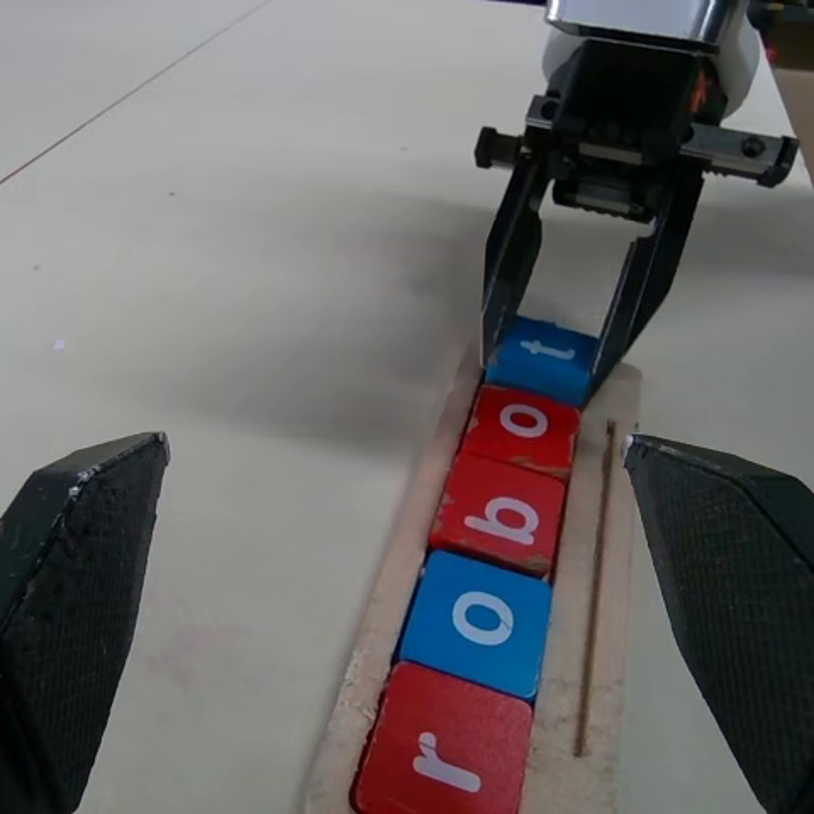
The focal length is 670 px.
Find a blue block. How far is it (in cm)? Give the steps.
Position in the image: (477, 626)
Endpoints: (414, 601), (544, 644)
Span in pixels = sqrt((544 - 414)^2 + (644 - 601)^2) = 137 px
Physical span ≈ 3.1 cm
Distance from the camera = focal length * physical span / span in pixels = 670 * 3.1 / 137 = 15.2 cm
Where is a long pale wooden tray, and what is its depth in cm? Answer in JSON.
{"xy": [570, 779], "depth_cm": 13.5}
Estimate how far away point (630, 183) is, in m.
0.217
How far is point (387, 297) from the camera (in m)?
0.270
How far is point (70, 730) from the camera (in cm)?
6.9
